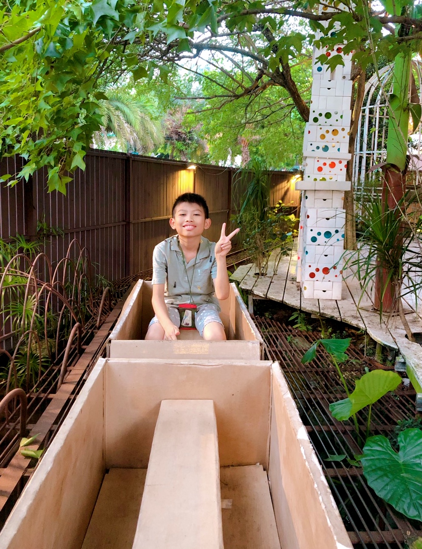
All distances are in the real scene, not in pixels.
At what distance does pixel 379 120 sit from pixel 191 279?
997cm

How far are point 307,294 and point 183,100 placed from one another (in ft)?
28.5

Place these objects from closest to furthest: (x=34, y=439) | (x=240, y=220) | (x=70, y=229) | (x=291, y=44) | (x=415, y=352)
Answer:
(x=34, y=439)
(x=291, y=44)
(x=415, y=352)
(x=70, y=229)
(x=240, y=220)

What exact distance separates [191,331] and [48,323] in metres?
1.59

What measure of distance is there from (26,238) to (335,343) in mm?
2567

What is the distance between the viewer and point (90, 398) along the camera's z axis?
134 centimetres

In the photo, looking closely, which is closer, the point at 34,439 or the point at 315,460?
the point at 315,460

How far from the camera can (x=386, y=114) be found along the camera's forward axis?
822cm

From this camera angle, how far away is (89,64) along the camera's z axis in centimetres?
209

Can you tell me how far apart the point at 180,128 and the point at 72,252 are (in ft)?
76.5

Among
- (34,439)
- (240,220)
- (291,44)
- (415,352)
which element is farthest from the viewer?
(240,220)

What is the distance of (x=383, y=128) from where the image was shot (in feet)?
25.1

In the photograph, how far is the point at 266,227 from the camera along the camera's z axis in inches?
234

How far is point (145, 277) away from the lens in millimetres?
5770

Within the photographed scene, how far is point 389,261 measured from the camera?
3117 mm

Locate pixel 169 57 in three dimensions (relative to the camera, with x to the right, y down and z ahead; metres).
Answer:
(-0.55, -2.86, 5.96)

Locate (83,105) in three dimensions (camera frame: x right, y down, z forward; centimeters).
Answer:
(-65, -86, 229)

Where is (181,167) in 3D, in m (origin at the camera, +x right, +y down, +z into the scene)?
(-0.48, -1.77, 7.46)

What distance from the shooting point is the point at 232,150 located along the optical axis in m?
11.1

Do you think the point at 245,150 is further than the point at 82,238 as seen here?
Yes

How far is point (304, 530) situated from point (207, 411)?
1.61 feet

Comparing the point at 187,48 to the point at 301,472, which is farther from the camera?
the point at 187,48

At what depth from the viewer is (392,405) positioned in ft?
8.64
